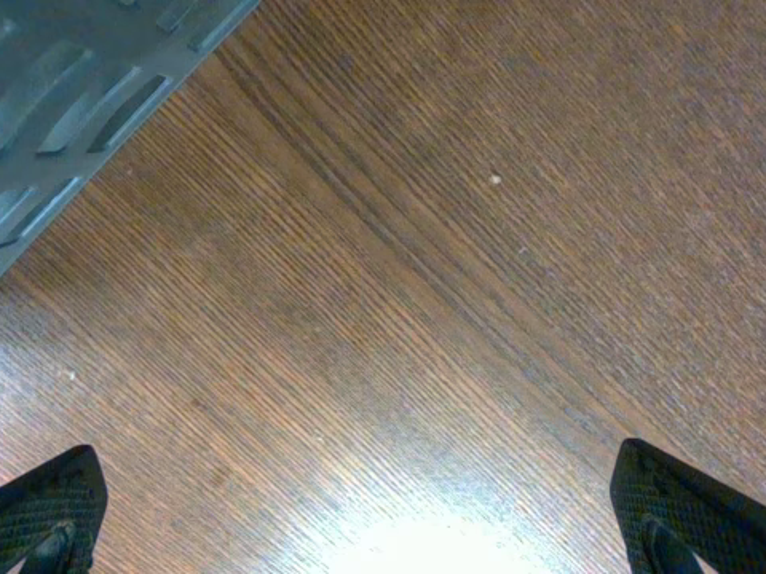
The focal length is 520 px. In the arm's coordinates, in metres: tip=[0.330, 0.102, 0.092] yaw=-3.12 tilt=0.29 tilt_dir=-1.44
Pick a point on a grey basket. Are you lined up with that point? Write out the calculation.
Grey basket: pixel (43, 58)
Where the gripper would land: (367, 332)
Error right in the image ≈ -0.053 m
Error up in the image ≈ 0.072 m
Image right, in the arm's axes = (cos(yaw), sin(yaw)) = (cos(-3.12), sin(-3.12)) = (-1.000, -0.022)
Image up, in the arm's axes = (-sin(yaw), cos(yaw)) = (0.022, -1.000)
Move = error right × image right + error up × image up = -0.053 × (-1.000, -0.022) + 0.072 × (0.022, -1.000) = (0.055, -0.071) m
Goal = tip + move = (0.330, 0.102) + (0.055, -0.071) = (0.385, 0.031) m
Distance to move = √(0.055² + (-0.071)²) = 0.090 m
Lined up (within 0.02 m)? 0.090 ≥ 0.02, so no
